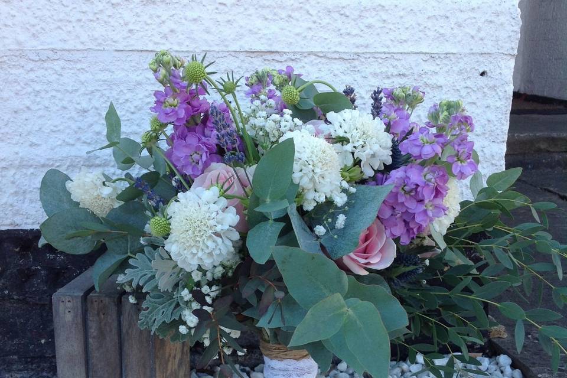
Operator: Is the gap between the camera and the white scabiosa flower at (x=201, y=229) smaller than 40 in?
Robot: Yes.
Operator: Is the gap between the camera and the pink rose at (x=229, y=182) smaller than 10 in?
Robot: No.
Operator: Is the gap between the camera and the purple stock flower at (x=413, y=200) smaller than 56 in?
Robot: Yes.
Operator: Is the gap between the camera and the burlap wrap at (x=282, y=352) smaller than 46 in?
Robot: Yes.
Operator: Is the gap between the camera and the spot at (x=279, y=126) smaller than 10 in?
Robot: No.
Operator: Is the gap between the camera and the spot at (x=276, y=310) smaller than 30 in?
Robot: Yes.
